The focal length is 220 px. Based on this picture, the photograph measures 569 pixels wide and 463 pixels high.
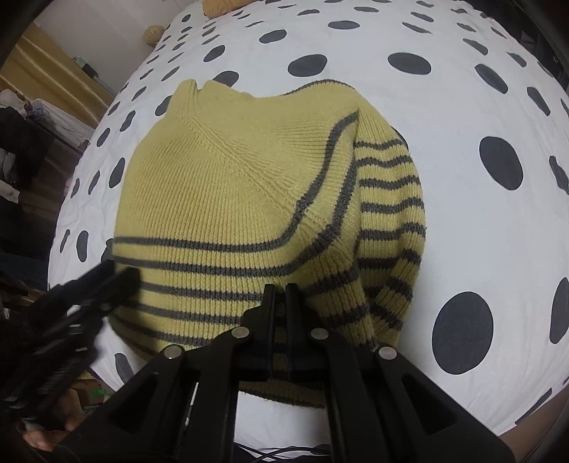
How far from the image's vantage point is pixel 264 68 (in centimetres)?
28.2

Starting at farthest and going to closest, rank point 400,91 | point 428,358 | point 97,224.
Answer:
point 97,224, point 400,91, point 428,358

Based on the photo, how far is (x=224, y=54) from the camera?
0.36 metres

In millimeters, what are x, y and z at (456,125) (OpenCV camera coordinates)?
(183, -117, 156)

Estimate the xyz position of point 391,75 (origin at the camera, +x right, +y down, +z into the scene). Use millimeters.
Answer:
(138, -205, 200)

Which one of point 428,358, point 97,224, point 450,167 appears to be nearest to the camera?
point 428,358

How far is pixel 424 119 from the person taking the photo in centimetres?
17.0

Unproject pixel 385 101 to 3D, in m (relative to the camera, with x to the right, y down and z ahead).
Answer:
(0.114, -0.149, 0.192)

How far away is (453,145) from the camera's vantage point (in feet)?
0.51

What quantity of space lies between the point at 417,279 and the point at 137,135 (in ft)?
1.80

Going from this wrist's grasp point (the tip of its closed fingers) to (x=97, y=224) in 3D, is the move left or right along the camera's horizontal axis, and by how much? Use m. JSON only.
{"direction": "left", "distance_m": 0.387}

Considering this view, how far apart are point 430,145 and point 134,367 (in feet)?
1.49

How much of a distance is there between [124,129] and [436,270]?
0.68 metres

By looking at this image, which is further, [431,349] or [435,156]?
[435,156]

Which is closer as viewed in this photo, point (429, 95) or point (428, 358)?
point (428, 358)

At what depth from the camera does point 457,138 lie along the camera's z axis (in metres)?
0.15

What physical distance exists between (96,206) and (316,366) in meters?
0.53

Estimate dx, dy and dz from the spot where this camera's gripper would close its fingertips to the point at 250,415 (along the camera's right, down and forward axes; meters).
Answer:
(-0.034, 0.144, 0.032)

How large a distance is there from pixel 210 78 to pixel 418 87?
370mm

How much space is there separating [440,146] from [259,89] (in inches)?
9.80

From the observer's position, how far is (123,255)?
0.16 metres

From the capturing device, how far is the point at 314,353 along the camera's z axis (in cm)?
7.0

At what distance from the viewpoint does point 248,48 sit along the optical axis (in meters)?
0.34

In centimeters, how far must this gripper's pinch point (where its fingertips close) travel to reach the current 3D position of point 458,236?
14.7

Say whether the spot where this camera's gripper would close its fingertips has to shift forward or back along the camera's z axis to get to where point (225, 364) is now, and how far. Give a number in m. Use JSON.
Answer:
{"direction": "back", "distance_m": 0.071}

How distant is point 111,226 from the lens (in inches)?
12.02
